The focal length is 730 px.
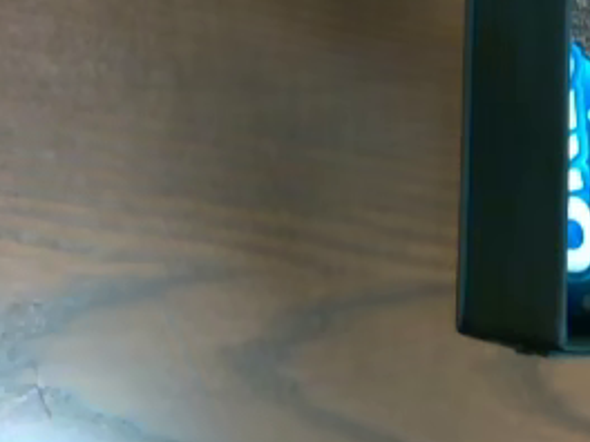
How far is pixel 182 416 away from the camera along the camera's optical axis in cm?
27.9

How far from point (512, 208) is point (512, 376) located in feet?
0.275

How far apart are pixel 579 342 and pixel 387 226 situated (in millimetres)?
94

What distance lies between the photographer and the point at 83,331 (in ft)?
0.904

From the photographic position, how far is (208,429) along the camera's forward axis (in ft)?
0.918

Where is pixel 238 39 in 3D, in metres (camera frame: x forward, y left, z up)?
(0.289, 0.020, 0.069)

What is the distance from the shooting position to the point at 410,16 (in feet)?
0.987

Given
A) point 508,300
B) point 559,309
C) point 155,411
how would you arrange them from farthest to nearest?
point 155,411
point 508,300
point 559,309

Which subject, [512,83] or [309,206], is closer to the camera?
[512,83]

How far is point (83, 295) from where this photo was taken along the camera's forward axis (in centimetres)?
27.6

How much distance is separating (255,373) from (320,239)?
0.186 feet

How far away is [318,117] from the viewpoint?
0.959 ft

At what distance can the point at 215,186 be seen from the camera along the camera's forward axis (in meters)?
0.285

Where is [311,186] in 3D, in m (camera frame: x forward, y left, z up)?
(0.291, -0.008, 0.014)

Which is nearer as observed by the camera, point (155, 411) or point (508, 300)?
point (508, 300)

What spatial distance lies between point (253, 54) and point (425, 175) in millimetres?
82

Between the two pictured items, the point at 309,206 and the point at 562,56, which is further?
the point at 309,206

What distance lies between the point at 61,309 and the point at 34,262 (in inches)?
0.73

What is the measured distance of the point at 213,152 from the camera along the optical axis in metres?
0.286

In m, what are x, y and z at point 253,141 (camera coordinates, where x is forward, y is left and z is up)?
(0.288, 0.014, 0.030)

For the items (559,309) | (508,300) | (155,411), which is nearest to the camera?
(559,309)

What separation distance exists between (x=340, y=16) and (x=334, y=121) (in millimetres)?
43

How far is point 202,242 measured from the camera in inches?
11.15
